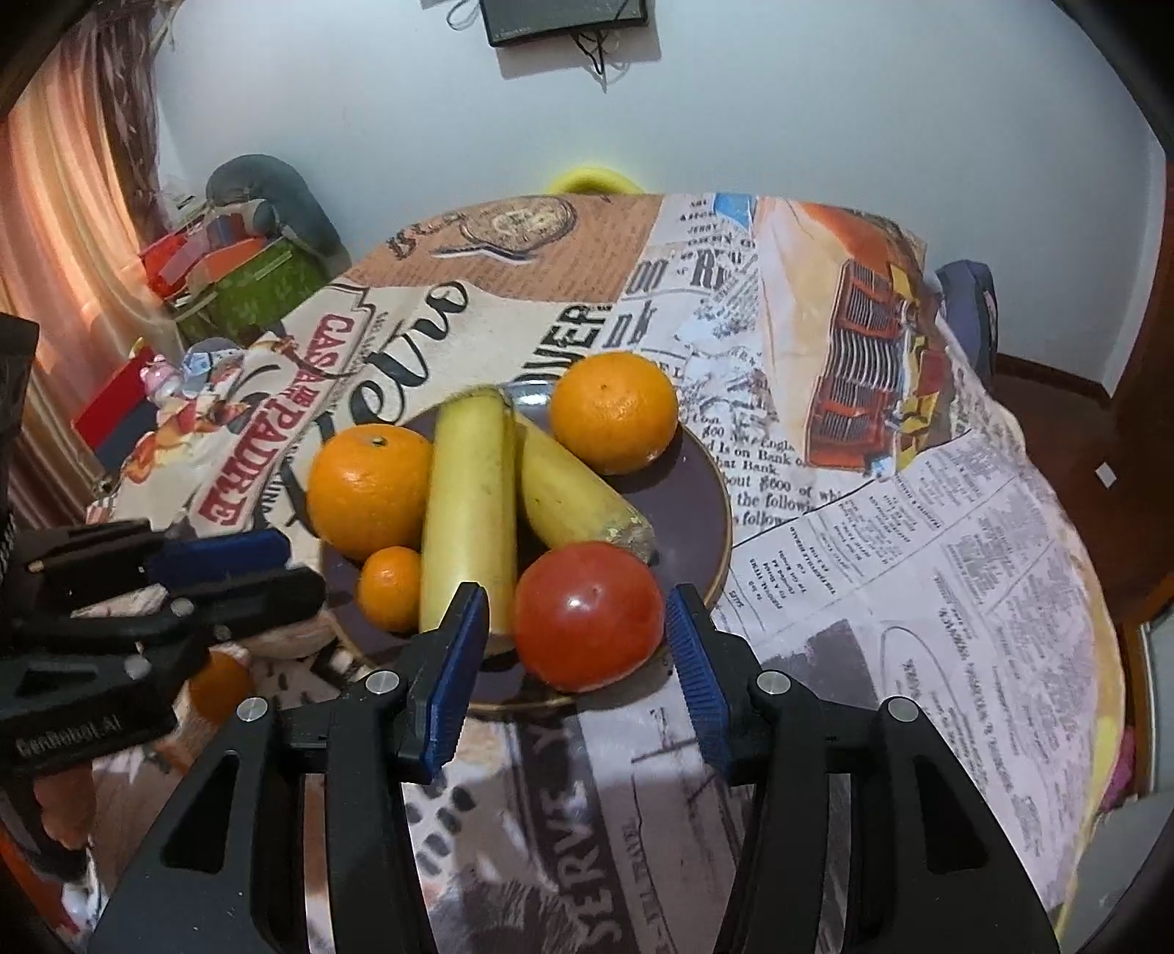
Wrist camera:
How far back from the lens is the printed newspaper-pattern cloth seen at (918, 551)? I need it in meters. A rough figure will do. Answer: It's about 0.16 meters away.
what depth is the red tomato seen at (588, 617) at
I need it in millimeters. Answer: About 124 millimeters from the camera.
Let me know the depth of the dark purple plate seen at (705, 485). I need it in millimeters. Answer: 205 millimeters, roughly.
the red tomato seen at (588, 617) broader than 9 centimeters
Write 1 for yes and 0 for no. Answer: 0
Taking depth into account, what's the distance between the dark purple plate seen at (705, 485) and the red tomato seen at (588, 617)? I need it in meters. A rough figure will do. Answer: roughly 0.11 meters
